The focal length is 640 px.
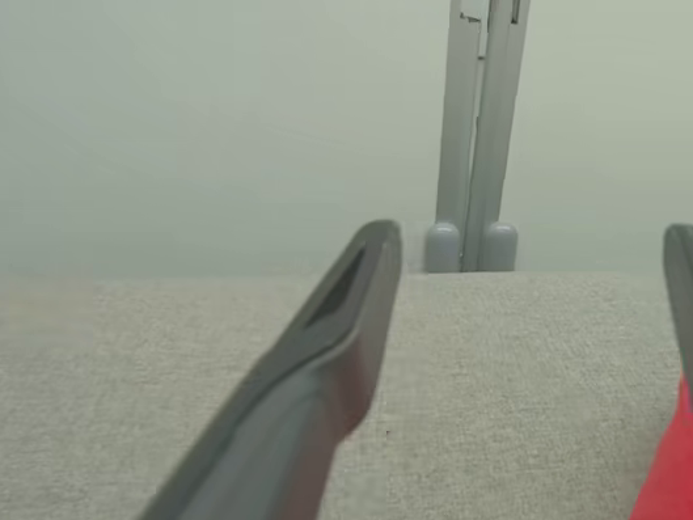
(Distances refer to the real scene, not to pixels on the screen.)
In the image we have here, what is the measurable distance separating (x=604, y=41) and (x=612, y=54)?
1.7cm

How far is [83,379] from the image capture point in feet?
1.07

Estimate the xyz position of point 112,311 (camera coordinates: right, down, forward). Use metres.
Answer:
(-0.118, 0.026, 0.376)

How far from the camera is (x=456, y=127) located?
657 millimetres

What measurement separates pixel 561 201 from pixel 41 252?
541 mm

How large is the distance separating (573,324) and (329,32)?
38.7 centimetres

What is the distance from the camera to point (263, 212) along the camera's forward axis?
0.70 metres

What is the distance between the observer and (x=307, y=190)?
27.21 inches

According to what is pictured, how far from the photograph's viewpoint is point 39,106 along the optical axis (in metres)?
0.64

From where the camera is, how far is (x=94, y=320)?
14.56 inches

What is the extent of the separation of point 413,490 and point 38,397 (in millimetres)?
169

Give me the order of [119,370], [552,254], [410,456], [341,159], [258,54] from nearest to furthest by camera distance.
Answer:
[410,456] → [119,370] → [258,54] → [341,159] → [552,254]

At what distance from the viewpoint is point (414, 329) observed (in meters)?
0.35

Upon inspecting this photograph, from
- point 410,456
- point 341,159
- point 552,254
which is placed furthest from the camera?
point 552,254

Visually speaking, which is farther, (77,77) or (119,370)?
(77,77)

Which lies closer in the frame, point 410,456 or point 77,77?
point 410,456

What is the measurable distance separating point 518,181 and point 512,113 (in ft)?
0.27

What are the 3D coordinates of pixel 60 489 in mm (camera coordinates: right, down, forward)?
(-102, 84, 272)

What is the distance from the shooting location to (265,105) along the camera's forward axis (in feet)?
2.11

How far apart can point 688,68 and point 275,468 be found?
0.70 meters

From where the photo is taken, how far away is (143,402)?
309 mm

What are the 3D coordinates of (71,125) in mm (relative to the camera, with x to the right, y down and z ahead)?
(-245, -126, 651)
